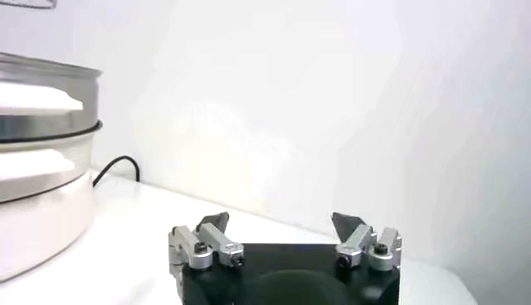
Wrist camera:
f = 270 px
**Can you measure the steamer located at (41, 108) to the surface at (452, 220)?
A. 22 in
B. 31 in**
A

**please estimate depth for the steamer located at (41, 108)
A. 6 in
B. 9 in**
B

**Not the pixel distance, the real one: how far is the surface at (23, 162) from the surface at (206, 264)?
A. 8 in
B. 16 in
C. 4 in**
A

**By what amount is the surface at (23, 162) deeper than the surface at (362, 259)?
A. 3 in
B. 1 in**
A

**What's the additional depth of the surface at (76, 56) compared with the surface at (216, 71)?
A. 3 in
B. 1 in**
A

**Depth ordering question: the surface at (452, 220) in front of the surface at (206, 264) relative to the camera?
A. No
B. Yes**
A

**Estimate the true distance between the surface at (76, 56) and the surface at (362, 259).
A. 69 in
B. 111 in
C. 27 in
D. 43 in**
C

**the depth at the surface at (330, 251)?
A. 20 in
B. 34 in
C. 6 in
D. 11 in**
C

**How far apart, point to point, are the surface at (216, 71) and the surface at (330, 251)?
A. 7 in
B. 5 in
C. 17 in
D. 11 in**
C

